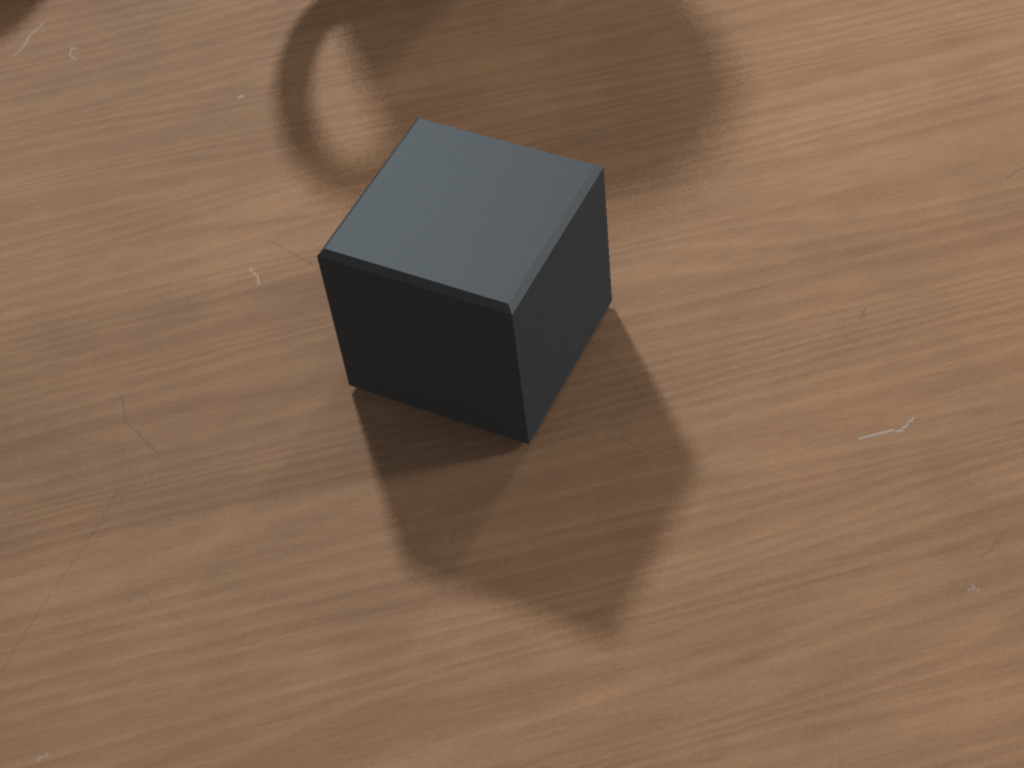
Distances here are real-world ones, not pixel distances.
Question: What's the spatial distance between point (959,473) and point (925,645)?
Answer: Approx. 4.6 cm

Question: Could you estimate how far point (502,289) is from the camera?
Answer: Approx. 37.2 cm

Question: How far is the block at (470,277) from me, looking through this camera?
Answer: Approx. 37.5 cm

Question: Need depth of point (925,645) from the camera.
Answer: Approx. 36.3 cm

Question: what's the real distance point (363,311) to the block at (470,277)
Answer: Approx. 3.1 cm

Question: Estimate the distance between the camera and point (246,256).
Answer: Approx. 45.3 cm

Question: Determine the distance from point (502,289) to point (414,148).
Answer: Approx. 5.0 cm

Question: If you measured straight from point (246,256) to point (478,172) with a ruler, what would you get?
Answer: Approx. 8.5 cm

